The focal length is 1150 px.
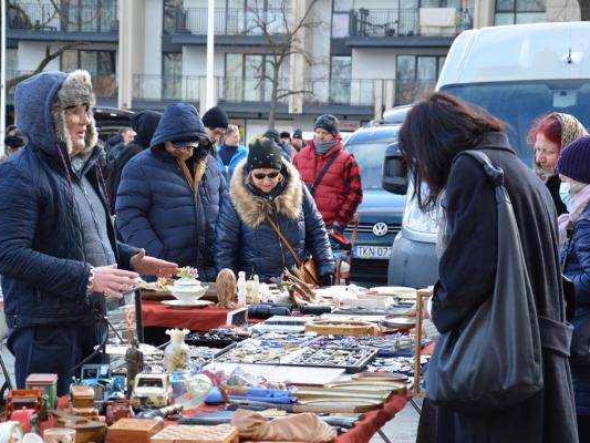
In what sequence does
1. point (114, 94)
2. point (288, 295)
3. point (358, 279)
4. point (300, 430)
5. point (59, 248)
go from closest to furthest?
point (300, 430) → point (59, 248) → point (288, 295) → point (358, 279) → point (114, 94)

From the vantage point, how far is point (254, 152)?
7.35 meters

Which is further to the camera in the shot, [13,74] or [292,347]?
[13,74]

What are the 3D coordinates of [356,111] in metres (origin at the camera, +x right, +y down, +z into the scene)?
(2.16, -3.84, 40.02)

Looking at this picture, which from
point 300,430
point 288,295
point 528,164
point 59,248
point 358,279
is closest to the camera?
point 300,430

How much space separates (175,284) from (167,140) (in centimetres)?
121

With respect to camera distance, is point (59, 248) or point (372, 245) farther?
point (372, 245)

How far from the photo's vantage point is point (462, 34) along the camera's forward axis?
945 centimetres

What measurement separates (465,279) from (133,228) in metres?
4.22

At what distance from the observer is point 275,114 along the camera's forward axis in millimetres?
40276

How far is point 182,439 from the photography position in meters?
3.31

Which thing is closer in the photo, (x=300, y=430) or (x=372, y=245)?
(x=300, y=430)

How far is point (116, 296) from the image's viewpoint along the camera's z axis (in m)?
4.66

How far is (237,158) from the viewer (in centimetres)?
1314

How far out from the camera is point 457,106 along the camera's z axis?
148 inches

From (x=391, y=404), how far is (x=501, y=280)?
85 centimetres

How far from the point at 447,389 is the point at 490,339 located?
22 cm

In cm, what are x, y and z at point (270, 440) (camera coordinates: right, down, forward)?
(-7, 67, 352)

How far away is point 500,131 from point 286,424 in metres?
1.19

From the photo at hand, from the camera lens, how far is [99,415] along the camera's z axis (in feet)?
11.9

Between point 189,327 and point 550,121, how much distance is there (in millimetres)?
2281

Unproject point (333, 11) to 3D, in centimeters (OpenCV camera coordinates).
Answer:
(140, -760, 4161)

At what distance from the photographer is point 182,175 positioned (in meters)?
7.59
